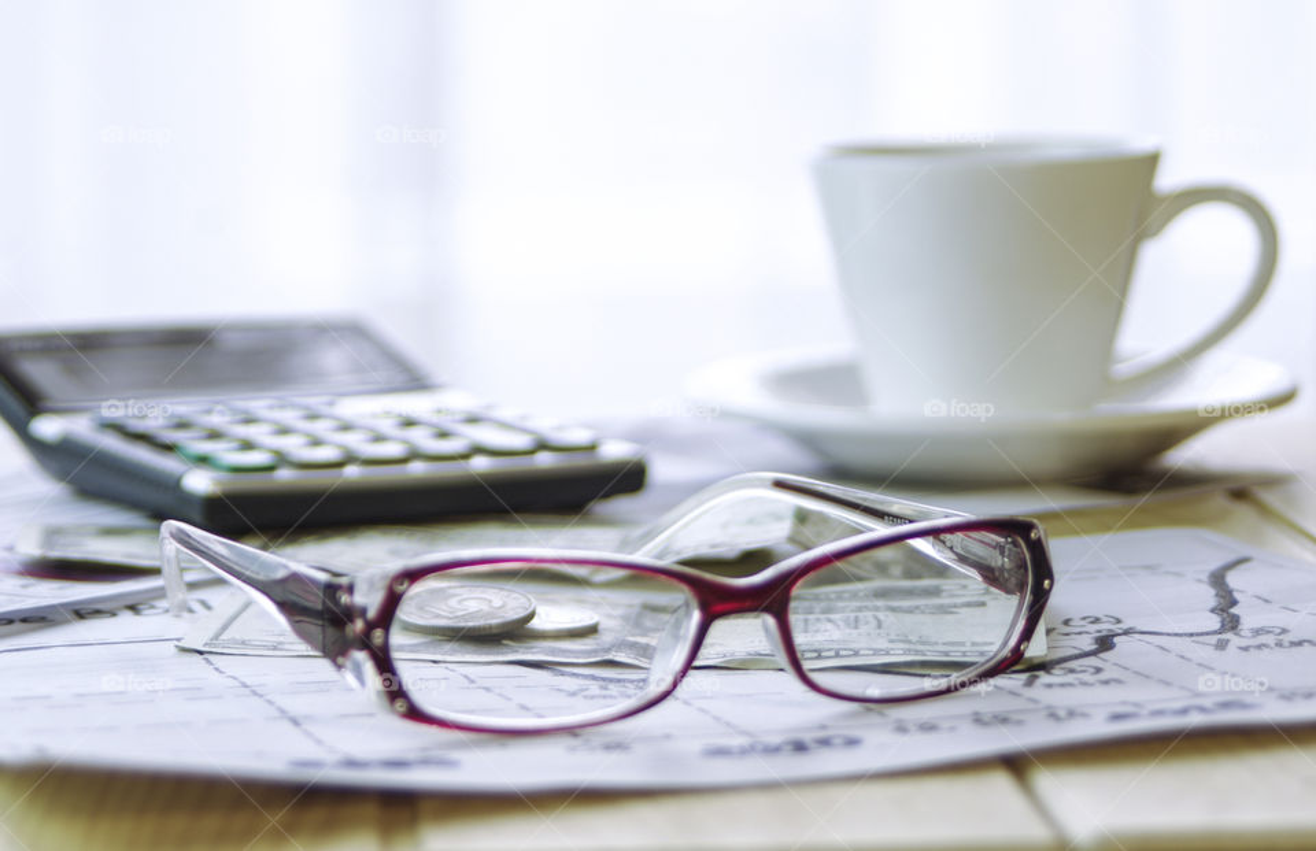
In camera coordinates, the dollar bill at [728, 642] has a depth of 39.2 cm.
Relative to the camera, the white saucer at [979, 436] is deeper than the silver coin at [465, 610] by 10.6 cm.
The camera's distance to the white coffee cup comes out to 52.2 cm.
Relative to the camera, the spot at [1058, 329] sits at a depth of 52.9 cm.
The distance from the camera to the eyeglass lens at [538, 642] is 39.3 cm.
